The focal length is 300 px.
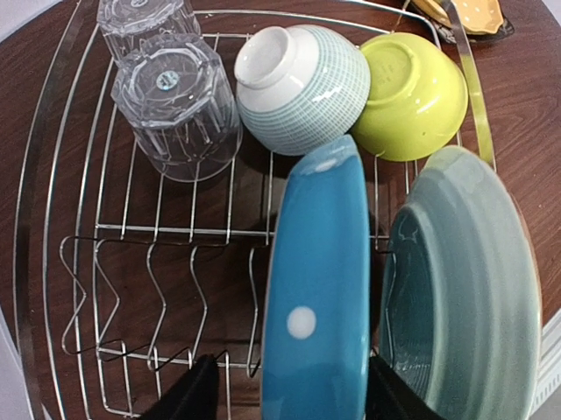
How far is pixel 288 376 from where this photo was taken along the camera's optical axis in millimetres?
62

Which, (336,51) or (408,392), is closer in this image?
(408,392)

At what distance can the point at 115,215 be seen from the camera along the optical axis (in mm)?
243

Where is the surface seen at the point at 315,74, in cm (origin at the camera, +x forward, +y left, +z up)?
(17.4, -1.7, 9.2)

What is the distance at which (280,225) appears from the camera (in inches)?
3.21

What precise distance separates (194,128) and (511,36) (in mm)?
524

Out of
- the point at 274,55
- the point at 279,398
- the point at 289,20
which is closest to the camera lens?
the point at 279,398

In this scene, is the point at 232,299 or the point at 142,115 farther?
the point at 232,299

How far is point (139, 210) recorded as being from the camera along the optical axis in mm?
245

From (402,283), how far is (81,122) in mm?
330

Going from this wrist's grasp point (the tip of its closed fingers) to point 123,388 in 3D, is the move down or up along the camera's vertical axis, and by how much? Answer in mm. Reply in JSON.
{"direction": "down", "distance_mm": 113}

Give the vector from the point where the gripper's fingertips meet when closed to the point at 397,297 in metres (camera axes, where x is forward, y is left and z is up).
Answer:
(0.076, -0.066, 0.004)

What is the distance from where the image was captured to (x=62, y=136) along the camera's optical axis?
0.24m

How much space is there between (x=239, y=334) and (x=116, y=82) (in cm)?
21.7

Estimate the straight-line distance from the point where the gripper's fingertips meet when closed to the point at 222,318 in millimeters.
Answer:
165

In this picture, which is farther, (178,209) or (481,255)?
(178,209)

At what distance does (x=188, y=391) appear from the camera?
0.07 m

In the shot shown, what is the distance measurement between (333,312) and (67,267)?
0.923ft

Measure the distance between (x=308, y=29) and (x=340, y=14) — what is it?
6.36 inches

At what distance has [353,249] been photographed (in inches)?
2.67

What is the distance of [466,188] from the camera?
96 millimetres

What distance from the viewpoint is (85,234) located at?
0.24 m

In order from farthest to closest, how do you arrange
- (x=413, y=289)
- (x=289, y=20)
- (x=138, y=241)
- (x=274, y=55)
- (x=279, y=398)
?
(x=289, y=20) > (x=138, y=241) > (x=274, y=55) > (x=413, y=289) > (x=279, y=398)

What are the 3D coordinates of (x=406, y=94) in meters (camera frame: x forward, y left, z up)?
(0.178, -0.081, 0.085)

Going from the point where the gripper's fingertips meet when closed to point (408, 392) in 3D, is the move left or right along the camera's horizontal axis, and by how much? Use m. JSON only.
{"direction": "right", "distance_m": 0.031}

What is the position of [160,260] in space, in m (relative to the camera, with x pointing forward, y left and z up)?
(0.244, 0.113, -0.037)

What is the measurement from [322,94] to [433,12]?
0.811 ft
